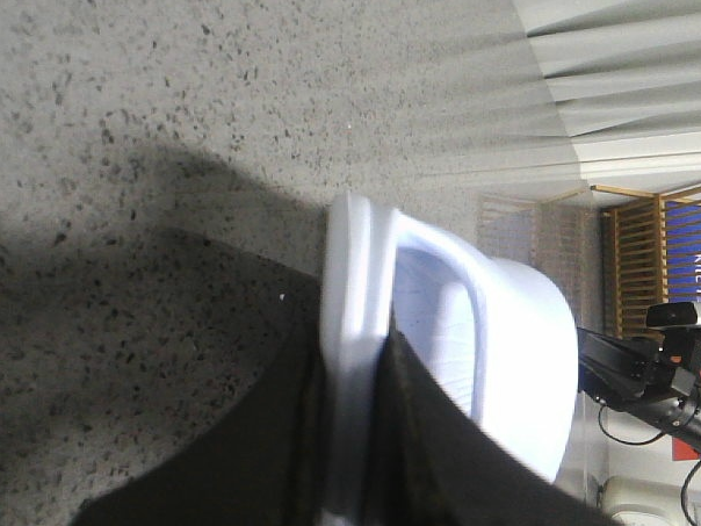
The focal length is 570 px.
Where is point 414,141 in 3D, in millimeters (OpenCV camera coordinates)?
(38, -72, 331)

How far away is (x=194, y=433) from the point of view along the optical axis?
6.55 inches

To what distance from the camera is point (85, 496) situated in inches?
5.33

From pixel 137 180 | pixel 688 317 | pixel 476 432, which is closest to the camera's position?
pixel 476 432

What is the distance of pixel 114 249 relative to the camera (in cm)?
14.2

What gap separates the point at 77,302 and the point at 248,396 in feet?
0.22

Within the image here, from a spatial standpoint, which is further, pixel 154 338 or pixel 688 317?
pixel 688 317

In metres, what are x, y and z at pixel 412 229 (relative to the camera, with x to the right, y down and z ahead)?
(0.016, -0.009, 0.147)

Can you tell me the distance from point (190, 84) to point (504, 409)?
13.3 centimetres

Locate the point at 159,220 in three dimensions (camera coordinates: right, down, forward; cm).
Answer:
(-5.2, -1.2, 15.5)

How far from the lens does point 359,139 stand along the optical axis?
0.26 meters

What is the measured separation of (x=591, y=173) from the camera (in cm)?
119.8

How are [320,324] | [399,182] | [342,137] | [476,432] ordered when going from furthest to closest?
[399,182], [342,137], [320,324], [476,432]

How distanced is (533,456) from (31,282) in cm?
15.4

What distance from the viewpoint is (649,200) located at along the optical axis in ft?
4.83

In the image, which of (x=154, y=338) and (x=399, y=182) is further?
(x=399, y=182)

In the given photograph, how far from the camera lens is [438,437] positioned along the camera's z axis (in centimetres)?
7.8

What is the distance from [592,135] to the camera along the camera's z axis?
1.00 m

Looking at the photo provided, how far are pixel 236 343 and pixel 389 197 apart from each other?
139 mm

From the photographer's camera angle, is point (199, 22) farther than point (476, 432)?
Yes

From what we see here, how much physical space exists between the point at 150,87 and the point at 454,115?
0.29 meters

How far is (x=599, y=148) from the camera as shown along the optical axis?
1.05 m
